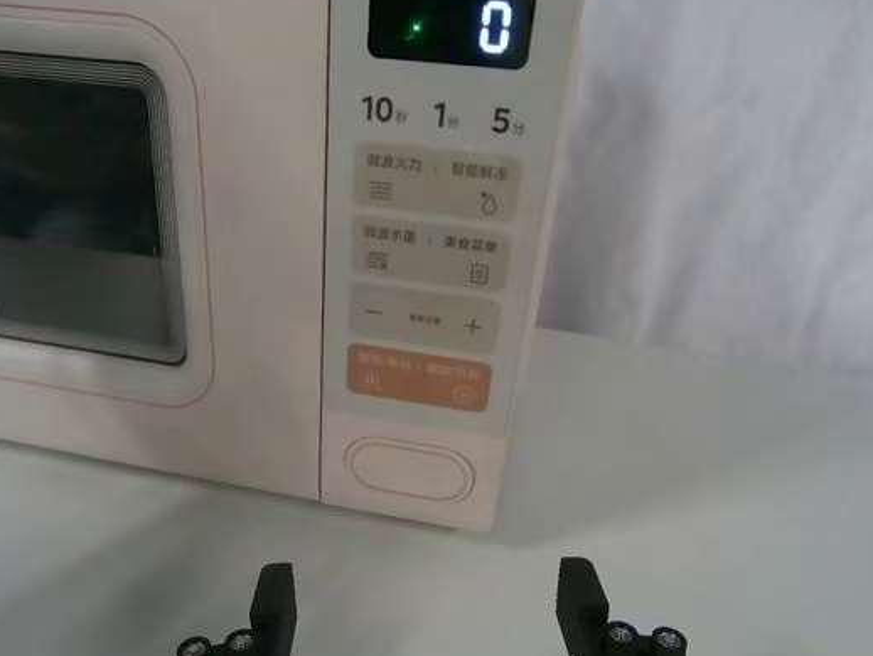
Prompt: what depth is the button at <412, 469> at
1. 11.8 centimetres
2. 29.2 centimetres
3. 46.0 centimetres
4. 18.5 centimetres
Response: 2.

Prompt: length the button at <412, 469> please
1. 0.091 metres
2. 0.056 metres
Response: 2.

